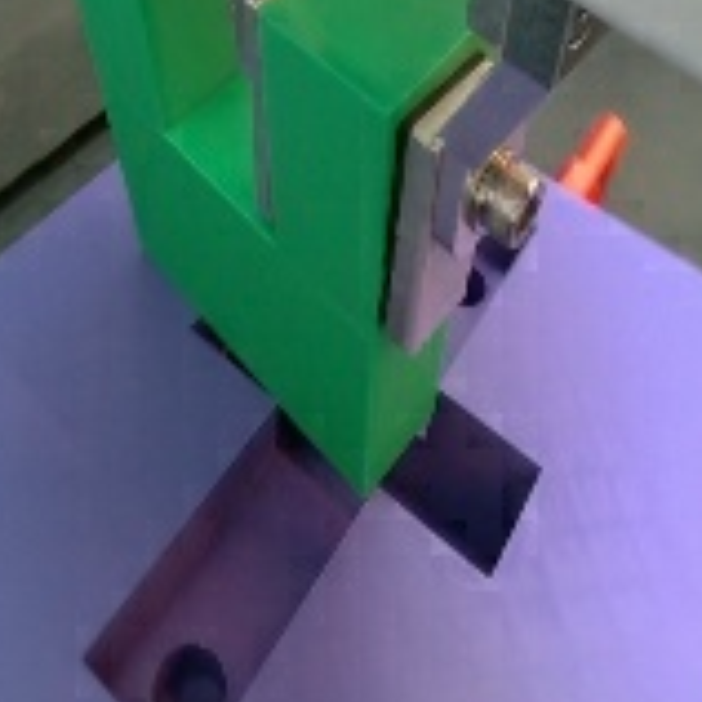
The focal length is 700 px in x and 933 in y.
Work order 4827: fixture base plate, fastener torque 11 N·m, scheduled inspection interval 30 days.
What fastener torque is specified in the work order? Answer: The specified fastener torque is 11 N·m.
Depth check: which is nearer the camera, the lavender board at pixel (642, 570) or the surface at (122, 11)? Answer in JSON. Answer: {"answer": "surface at (122, 11)"}
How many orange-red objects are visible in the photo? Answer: There is one orange-red object visible.
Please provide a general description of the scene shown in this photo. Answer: A bright green block stands upright on a purple surface with dark rectangular recesses cut into it. A metal plate with a shiny metal fastener is attached to the side of the block. An orange-red object is visible in the background near the edge of the purple surface.
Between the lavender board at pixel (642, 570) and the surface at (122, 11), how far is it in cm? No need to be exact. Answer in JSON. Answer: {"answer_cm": 17}
